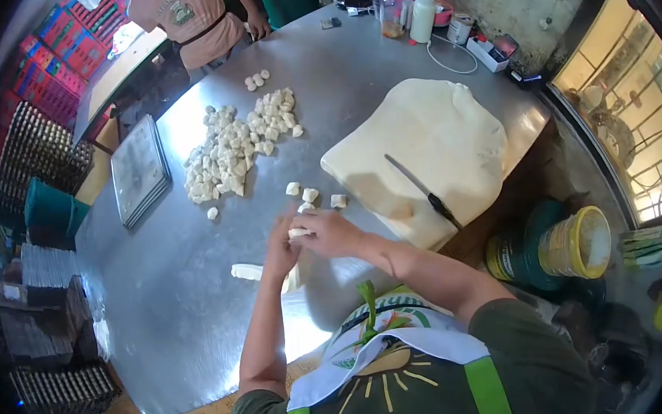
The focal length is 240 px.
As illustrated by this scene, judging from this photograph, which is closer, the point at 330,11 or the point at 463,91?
the point at 463,91

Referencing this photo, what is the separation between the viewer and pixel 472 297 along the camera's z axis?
33.6cm

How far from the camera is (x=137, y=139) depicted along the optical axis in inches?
32.96

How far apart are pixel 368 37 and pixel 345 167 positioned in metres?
0.677

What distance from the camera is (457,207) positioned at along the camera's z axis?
0.603m

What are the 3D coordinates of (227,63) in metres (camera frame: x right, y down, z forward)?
(-0.499, -0.673, 0.934)

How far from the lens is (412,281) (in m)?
0.385

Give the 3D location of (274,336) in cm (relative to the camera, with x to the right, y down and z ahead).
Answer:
(-11.1, 25.1, 41.5)

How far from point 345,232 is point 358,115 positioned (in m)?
0.493

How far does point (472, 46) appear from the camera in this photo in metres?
0.771

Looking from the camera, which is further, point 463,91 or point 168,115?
point 168,115

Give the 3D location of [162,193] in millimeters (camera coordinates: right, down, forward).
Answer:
(-657, -47, 781)

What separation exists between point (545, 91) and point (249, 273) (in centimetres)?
135.2

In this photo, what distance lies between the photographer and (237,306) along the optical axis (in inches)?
25.34

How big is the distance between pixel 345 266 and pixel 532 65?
3.585ft

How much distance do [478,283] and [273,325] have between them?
0.379m

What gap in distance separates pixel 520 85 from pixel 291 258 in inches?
43.86

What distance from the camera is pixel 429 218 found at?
0.617m

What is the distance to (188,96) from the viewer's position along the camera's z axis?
90.7 centimetres

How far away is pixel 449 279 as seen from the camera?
0.353m
